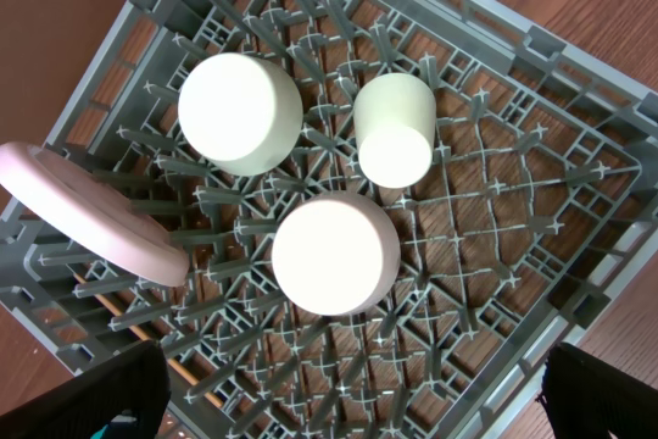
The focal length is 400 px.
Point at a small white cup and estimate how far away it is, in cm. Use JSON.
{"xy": [240, 110], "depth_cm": 35.5}
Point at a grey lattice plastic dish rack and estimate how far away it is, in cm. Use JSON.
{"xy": [435, 372], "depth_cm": 36.8}
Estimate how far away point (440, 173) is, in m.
0.396
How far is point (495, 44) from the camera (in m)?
0.340
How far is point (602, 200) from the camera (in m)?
0.362
